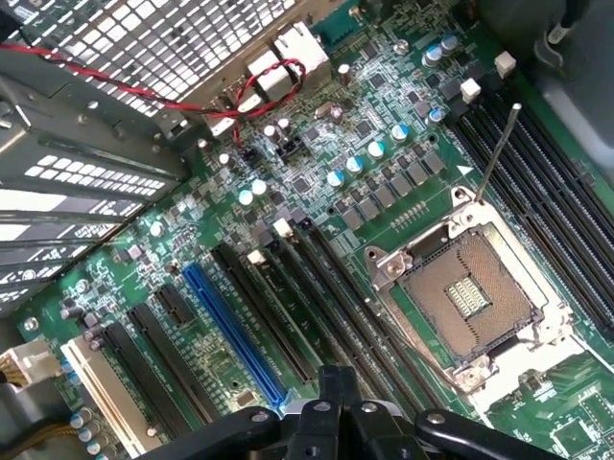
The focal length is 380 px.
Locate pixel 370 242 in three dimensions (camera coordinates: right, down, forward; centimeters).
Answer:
(3.5, 0.5, 20.8)

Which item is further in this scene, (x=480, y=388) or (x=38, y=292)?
(x=38, y=292)

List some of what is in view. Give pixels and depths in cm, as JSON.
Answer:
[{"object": "open processor socket", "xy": [469, 292], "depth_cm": 20.2}]

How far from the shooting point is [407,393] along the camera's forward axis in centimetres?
20.3

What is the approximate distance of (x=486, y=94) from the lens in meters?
0.184

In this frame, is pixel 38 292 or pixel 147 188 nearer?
pixel 147 188

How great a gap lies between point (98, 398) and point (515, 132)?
269mm

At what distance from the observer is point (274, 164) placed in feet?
0.699

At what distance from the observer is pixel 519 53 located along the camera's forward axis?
19.1 cm

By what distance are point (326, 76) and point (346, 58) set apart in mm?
21

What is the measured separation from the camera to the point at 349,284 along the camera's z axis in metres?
0.204

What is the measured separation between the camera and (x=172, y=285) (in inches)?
8.66

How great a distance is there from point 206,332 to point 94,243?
8.4cm

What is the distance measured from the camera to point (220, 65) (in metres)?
0.178

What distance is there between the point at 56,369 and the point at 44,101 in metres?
0.172

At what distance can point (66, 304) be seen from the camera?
22.7cm

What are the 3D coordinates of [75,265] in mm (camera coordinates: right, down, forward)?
(-141, 19, 229)
